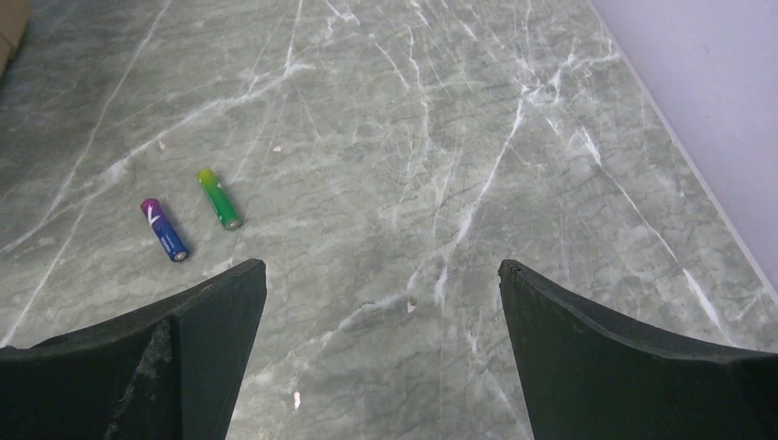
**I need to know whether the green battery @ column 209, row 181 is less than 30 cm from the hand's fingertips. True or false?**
True.

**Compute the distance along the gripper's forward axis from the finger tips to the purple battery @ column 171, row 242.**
Approx. 48 mm.

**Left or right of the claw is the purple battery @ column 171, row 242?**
Left.

